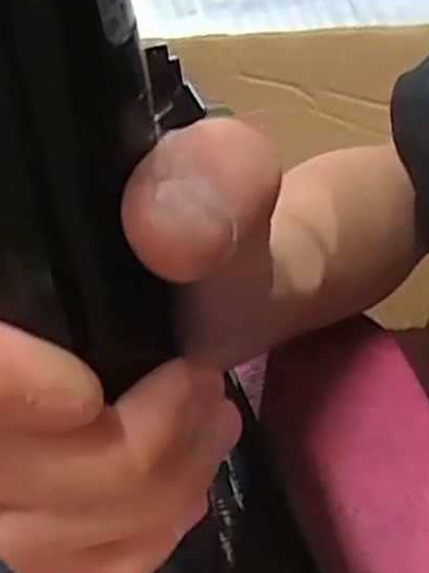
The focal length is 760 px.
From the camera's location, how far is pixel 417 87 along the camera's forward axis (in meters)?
0.36

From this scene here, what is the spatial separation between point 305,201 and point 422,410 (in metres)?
0.10

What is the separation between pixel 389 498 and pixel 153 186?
211 millimetres

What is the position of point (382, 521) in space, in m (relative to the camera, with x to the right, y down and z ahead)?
(0.064, 0.089, 0.276)

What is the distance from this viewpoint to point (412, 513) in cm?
27.7

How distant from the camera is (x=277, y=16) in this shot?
749 mm

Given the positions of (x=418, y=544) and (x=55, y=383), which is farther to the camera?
(x=418, y=544)

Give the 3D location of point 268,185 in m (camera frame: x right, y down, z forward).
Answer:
(0.008, -0.016, 0.120)

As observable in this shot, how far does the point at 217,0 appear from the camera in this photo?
741mm

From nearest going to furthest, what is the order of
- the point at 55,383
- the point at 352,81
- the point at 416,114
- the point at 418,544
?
the point at 55,383 → the point at 418,544 → the point at 416,114 → the point at 352,81

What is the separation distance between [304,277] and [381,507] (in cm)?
9.5

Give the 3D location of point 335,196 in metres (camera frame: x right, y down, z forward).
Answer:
(0.048, -0.036, 0.304)

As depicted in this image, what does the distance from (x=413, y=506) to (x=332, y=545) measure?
3.7 cm

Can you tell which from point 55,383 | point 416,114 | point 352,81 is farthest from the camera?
point 352,81

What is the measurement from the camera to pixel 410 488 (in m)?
0.28

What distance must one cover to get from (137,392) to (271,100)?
1.567ft

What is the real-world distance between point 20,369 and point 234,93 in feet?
1.60

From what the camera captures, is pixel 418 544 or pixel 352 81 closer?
pixel 418 544

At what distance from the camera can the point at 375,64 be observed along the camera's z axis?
558mm

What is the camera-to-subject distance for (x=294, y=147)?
59.8 cm

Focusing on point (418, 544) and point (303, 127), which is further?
point (303, 127)

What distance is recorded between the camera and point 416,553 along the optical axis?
26.5 cm

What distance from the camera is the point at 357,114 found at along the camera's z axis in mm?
573
